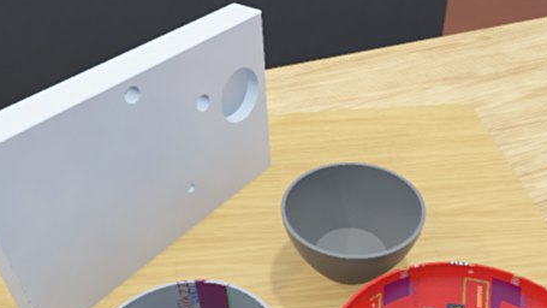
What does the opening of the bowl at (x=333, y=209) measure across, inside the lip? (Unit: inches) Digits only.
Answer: 3
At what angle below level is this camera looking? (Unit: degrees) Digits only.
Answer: 35
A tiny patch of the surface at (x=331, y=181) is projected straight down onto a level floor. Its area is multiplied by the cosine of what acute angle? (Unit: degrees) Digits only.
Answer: 74
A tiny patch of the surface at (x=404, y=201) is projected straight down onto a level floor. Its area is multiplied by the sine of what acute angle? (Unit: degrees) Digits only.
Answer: 17
